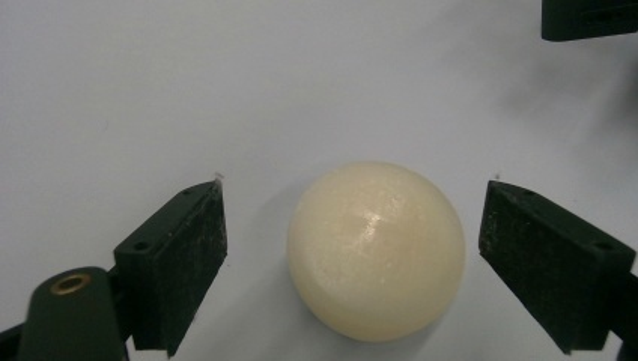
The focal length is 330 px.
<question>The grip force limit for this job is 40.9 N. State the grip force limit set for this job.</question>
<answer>The grip force limit is 40.9 N.</answer>
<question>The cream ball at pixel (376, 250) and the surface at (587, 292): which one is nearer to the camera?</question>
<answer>surface at (587, 292)</answer>
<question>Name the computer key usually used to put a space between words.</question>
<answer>The space bar</answer>
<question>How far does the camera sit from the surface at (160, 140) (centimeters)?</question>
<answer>17.9</answer>
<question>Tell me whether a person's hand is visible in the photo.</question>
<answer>No, there is no person's hand in view.</answer>
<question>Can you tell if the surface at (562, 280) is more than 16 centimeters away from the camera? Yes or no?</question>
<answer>no</answer>
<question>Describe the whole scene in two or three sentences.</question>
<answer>A smooth, cream-coloured round object rests on a plain white or pale grey surface. Dark gripper fingers stand on its left and right, with a gap on each side. Another dark piece shows at the top right corner, and soft shadows fall across the surface.</answer>
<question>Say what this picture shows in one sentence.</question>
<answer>The picture shows a cream-coloured, ball-like object on a pale surface between two dark gripper fingers.</answer>
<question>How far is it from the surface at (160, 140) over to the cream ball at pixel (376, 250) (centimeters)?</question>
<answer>13.5</answer>
